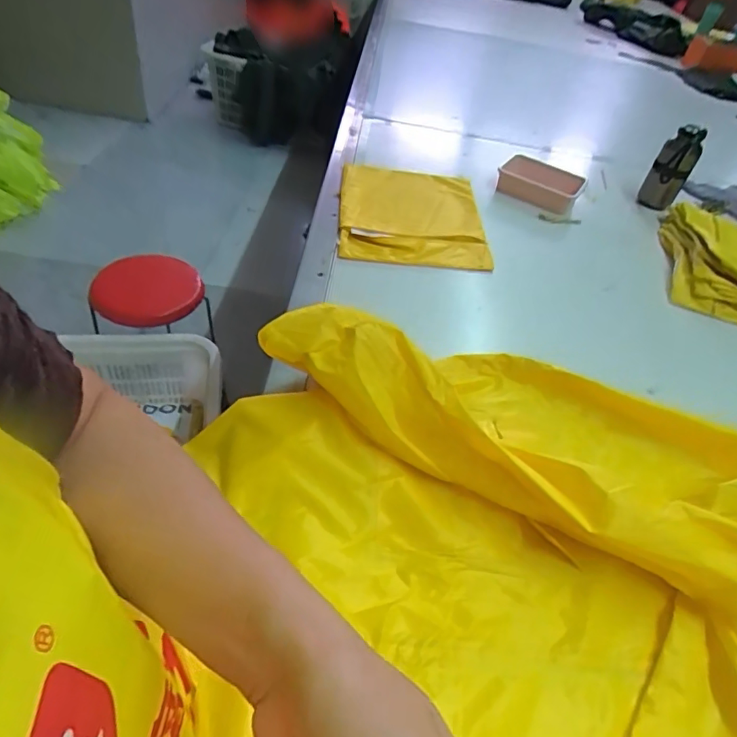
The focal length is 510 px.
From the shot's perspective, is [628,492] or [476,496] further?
[476,496]

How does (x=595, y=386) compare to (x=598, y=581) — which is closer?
(x=598, y=581)

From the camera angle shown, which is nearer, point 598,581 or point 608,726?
point 608,726

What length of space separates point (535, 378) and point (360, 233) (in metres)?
0.387

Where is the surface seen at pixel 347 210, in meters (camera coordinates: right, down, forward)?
(-0.039, -0.288, 0.934)

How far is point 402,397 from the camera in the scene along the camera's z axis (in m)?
0.548

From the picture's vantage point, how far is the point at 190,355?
1.235 m

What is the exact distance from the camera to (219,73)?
7.905 feet

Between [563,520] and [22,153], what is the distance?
2386 mm

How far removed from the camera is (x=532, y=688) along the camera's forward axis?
42.9 centimetres

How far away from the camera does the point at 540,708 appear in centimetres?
42.0

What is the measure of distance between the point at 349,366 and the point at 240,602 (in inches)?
13.32

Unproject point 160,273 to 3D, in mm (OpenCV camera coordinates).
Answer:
(-529, -241, 1302)

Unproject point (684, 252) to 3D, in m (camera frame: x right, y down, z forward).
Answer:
(0.603, -0.221, 0.979)

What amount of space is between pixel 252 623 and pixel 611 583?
42.8 centimetres

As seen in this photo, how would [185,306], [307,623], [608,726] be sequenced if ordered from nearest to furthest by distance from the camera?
[307,623] → [608,726] → [185,306]

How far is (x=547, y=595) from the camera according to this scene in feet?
1.600

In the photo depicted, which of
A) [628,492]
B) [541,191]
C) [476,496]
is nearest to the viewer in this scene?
[628,492]

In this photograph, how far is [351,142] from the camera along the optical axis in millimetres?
1150

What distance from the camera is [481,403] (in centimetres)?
65.0

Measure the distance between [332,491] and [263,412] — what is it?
126mm

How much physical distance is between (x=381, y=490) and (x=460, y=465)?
0.085 metres

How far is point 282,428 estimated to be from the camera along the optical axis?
56.9cm
